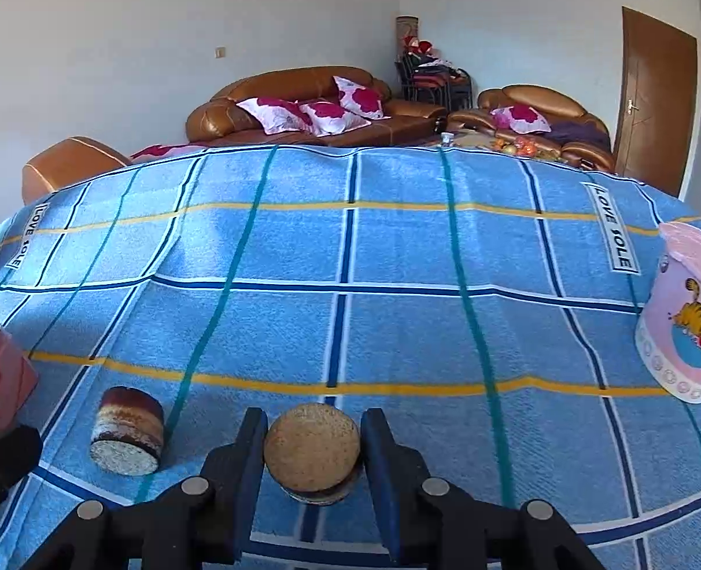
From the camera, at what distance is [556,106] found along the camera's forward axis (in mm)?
2657

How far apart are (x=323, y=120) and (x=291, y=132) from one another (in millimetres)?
348

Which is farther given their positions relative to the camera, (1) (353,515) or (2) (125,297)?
(2) (125,297)

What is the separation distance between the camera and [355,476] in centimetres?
10.0

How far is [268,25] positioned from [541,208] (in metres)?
3.011

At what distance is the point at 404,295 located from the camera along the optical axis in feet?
0.720

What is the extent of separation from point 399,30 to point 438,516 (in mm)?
4606

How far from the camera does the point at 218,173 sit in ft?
0.982

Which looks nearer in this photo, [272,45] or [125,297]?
[125,297]

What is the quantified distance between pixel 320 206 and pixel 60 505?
0.859 ft

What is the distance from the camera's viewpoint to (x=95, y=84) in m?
1.520

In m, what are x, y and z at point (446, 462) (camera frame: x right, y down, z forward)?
(0.041, 0.071, 0.130)

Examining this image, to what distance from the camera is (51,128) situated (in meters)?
1.400

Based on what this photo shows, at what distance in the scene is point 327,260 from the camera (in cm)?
24.6

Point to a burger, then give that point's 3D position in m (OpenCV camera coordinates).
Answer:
[312,462], at (-0.011, 0.053, 0.098)

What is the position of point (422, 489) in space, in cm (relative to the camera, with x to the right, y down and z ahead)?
(1.8, 4.6, 7.1)

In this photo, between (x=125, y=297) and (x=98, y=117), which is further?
(x=98, y=117)

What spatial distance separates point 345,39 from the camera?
2916 millimetres
